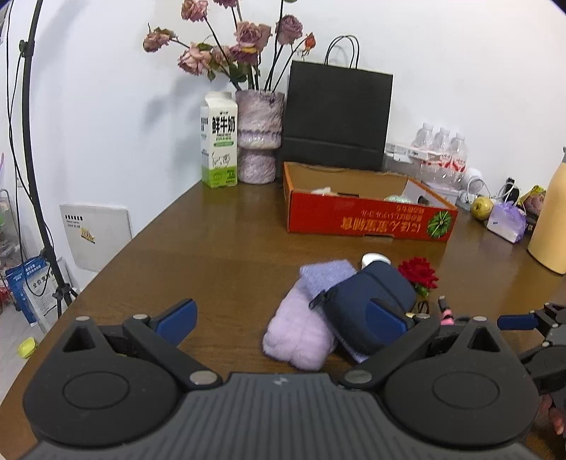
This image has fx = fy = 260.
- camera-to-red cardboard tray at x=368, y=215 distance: 0.415m
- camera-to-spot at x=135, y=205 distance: 0.838m
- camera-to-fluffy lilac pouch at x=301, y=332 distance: 0.193m
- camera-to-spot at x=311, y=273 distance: 0.233m
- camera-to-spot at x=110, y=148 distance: 0.746m
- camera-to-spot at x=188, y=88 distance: 0.655m
